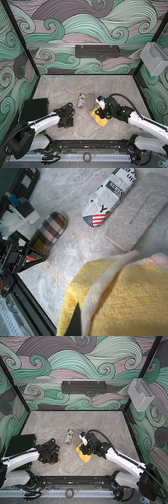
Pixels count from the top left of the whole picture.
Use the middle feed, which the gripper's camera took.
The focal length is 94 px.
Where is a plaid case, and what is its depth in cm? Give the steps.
Location: (48, 232)
Endpoints: (40, 226), (57, 238)
Apparent size = √((57 - 40)² + (238 - 226)²) = 21 px
Real size ≈ 6.2 cm
Depth = focal length · real size / apparent size = 94 · 6.2 / 21 = 27.8 cm
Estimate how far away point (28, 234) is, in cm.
36.2
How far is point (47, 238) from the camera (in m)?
0.278
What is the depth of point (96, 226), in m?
0.247
